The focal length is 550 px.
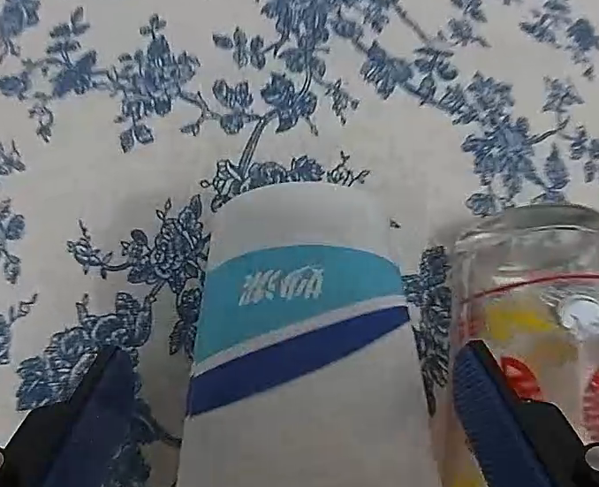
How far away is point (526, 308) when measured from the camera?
0.13 m

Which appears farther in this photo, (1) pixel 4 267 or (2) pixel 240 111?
(2) pixel 240 111

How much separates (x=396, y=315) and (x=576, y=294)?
1.90 inches

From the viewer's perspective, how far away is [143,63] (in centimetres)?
20.0

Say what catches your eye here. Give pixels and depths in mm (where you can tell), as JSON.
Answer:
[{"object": "white paper cup", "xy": [304, 378], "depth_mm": 109}, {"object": "printed clear glass", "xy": [549, 343]}]

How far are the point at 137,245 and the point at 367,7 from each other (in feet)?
0.45

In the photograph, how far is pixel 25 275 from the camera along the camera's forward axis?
0.17 meters

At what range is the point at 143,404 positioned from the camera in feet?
0.53

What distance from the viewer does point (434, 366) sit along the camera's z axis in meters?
0.17

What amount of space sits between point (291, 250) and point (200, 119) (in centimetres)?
9.2

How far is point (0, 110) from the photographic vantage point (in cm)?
18.9

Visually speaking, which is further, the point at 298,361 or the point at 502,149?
the point at 502,149

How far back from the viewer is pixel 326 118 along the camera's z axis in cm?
19.8

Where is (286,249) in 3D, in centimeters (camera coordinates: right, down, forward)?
(-0.3, 0.1, 12.3)

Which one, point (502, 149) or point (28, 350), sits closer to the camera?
point (28, 350)

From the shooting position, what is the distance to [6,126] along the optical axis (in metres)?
0.19

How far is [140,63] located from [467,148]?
0.13 meters

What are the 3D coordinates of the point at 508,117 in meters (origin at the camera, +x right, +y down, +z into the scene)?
(0.085, -0.050, 0.204)
